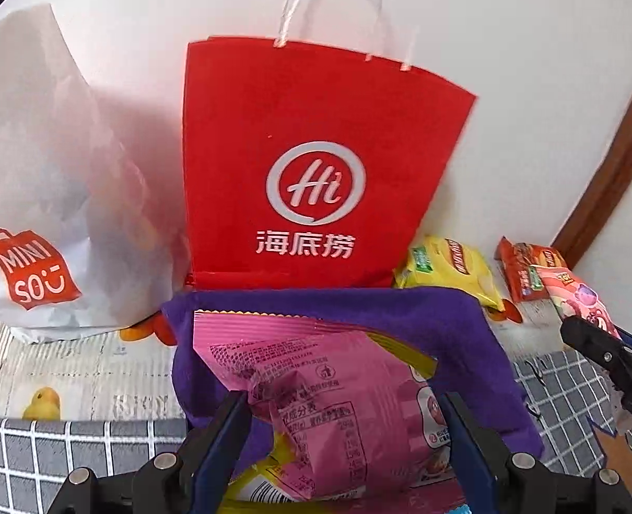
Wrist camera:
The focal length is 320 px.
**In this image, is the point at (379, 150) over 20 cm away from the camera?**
yes

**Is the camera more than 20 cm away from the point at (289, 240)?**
yes

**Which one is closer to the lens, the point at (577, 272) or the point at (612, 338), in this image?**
point at (612, 338)

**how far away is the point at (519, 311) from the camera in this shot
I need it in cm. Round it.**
45

